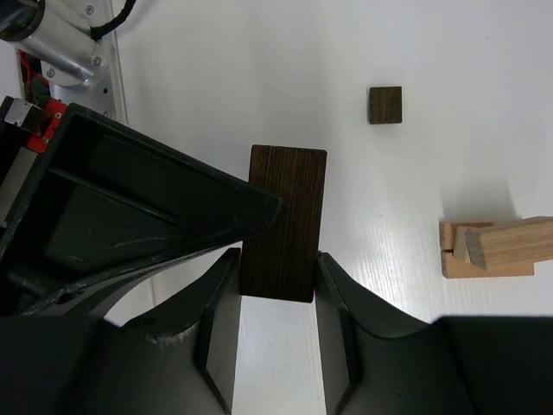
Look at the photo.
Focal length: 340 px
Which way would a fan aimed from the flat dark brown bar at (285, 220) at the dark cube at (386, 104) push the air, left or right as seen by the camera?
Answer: Right.
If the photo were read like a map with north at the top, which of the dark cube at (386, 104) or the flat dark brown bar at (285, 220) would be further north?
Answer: The dark cube.
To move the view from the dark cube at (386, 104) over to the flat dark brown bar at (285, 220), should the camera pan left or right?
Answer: Left.
